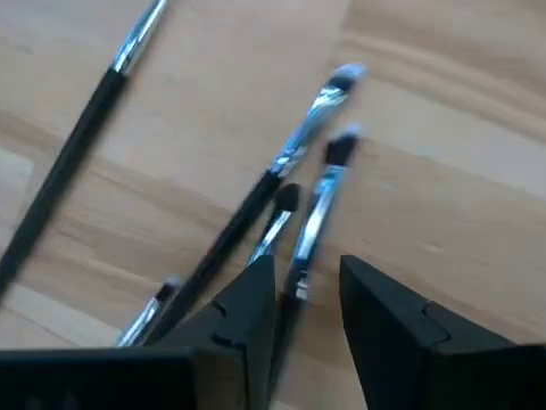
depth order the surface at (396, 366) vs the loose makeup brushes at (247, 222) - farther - The loose makeup brushes at (247, 222).
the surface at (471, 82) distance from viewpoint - 0.104 m.
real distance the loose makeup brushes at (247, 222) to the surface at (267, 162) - 0.020 m.
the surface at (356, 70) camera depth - 0.110 m.
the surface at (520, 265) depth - 0.103 m.
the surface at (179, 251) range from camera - 0.123 m.
